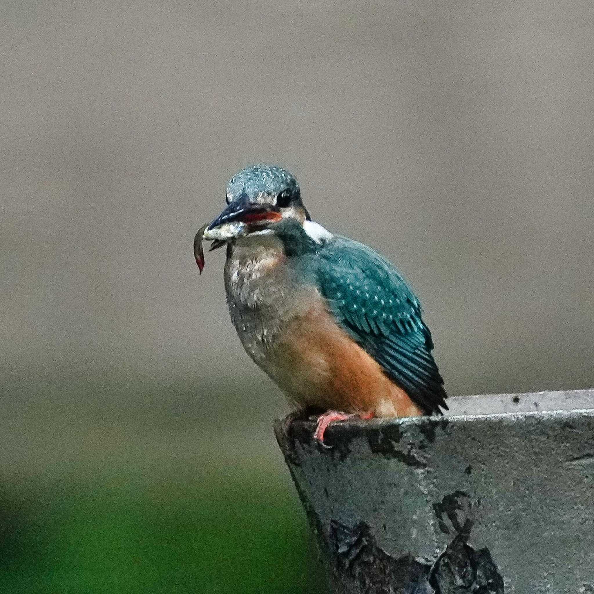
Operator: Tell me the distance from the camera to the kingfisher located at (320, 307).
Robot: The kingfisher located at (320, 307) sits about 61.0 cm away.
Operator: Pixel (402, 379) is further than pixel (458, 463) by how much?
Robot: Pixel (402, 379) is 14.9 cm farther back.
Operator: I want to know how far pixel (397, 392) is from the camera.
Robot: Maybe 62.1 cm.
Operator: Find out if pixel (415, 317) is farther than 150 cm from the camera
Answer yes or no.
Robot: No.
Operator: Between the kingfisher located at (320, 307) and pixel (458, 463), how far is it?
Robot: I get 15.2 cm.
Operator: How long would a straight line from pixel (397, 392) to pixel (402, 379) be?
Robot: Approximately 0.6 cm.
